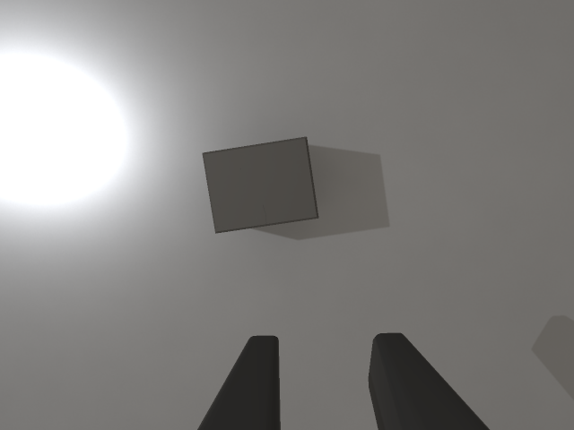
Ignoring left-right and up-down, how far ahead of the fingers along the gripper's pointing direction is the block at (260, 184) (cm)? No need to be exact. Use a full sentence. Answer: In the pointing direction, the distance still to close between the jaws and the block at (260, 184) is 9 cm.
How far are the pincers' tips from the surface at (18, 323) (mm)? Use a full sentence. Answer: The surface at (18, 323) sits 186 mm from the gripper's fingertips.
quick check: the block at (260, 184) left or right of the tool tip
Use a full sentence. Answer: To reach the block at (260, 184), the hand has to go left.
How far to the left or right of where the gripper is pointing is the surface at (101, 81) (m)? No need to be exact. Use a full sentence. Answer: With respect to the gripper tips, the lateral displacement of the surface at (101, 81) is 0.09 m left.
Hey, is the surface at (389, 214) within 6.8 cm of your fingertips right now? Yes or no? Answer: No.
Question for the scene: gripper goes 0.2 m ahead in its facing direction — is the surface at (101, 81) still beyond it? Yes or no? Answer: No.
